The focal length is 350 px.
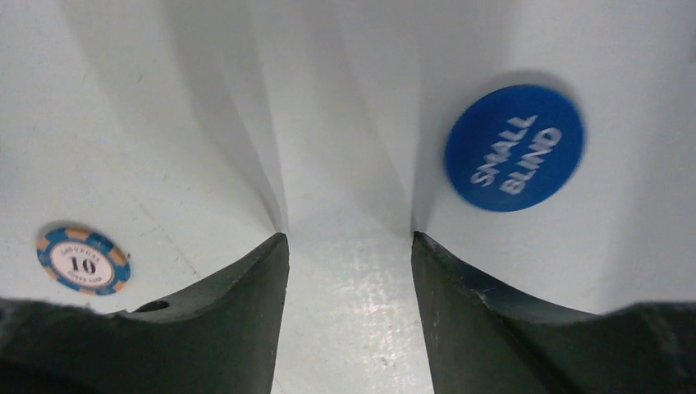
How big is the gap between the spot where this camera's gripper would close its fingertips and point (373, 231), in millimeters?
10

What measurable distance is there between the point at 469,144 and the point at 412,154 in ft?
0.067

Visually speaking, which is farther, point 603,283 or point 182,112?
point 603,283

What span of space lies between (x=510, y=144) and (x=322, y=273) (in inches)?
3.81

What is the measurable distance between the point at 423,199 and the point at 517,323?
8.6 cm

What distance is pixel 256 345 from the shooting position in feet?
0.318

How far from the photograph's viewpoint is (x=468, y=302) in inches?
3.12

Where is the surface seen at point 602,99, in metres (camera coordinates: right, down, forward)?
(0.085, -0.033, 0.117)

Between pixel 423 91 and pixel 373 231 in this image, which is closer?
pixel 423 91

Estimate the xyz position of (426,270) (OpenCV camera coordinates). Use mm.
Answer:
(26, 25, 123)

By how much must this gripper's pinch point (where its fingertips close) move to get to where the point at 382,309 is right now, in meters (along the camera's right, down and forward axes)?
(0.016, 0.038, 0.026)

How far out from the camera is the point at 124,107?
124 mm

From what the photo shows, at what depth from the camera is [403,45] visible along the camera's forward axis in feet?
0.363

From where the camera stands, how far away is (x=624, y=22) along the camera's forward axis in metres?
0.105

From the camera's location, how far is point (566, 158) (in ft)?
0.416

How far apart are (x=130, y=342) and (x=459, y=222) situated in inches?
4.90

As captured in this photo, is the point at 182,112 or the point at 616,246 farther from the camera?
the point at 616,246

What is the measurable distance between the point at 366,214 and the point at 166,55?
0.091m

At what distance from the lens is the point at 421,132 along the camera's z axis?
0.126 m

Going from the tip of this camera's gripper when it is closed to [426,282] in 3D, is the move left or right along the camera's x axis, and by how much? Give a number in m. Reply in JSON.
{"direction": "right", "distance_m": 0.027}

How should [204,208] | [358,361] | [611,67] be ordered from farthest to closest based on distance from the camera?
[358,361] > [204,208] > [611,67]

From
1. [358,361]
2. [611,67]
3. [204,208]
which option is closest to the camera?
[611,67]

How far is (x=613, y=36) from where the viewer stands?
0.352 feet

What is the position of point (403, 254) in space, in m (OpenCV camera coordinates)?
(0.023, 0.024, 0.156)

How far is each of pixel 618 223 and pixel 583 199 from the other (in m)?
0.022

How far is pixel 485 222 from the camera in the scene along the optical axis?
14.6 cm

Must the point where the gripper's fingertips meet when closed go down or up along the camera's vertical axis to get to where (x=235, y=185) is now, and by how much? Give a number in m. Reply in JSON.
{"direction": "up", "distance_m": 0.022}
